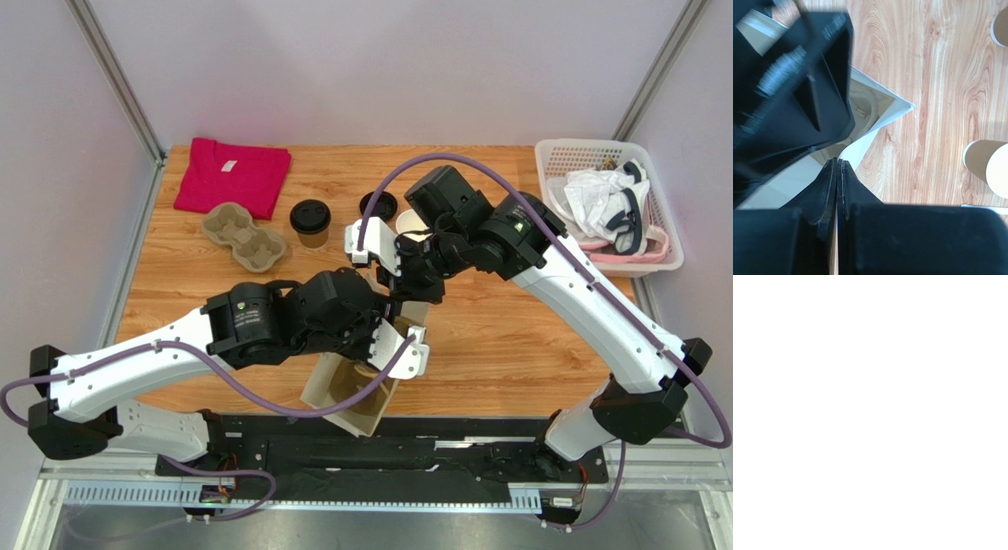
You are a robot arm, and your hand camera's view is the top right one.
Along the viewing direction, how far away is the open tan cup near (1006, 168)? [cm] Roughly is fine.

Approx. 40 cm.

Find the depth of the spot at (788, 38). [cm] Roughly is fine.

Approx. 8 cm.

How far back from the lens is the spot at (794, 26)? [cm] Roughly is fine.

Approx. 8 cm.

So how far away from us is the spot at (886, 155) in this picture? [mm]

Approx. 458 mm.

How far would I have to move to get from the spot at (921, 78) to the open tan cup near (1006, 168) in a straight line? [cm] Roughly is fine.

Approx. 20 cm.

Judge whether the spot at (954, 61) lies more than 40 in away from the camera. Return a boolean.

False

